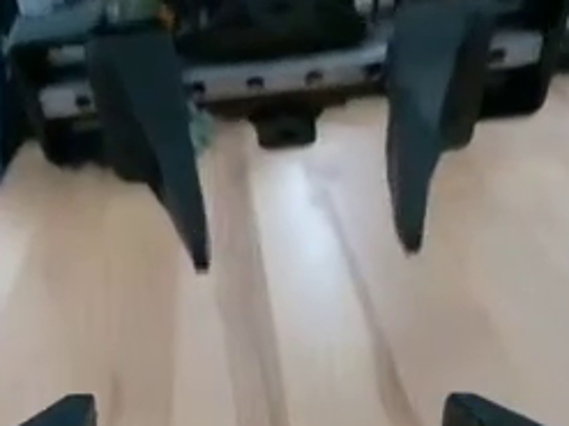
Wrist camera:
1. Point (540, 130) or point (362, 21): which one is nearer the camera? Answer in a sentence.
Point (362, 21) is in front.
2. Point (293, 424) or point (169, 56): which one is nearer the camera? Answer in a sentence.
Point (169, 56) is in front.
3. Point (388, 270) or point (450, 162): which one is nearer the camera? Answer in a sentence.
Point (388, 270) is in front.
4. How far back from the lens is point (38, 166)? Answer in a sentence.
I'd estimate 55.9 cm.
